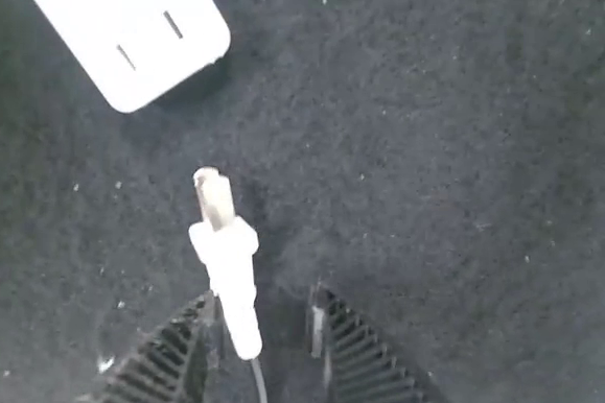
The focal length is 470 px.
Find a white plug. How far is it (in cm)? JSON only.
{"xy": [224, 252], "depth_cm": 11.4}
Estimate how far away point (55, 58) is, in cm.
11.5
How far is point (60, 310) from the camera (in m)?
0.14
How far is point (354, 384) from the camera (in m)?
0.09
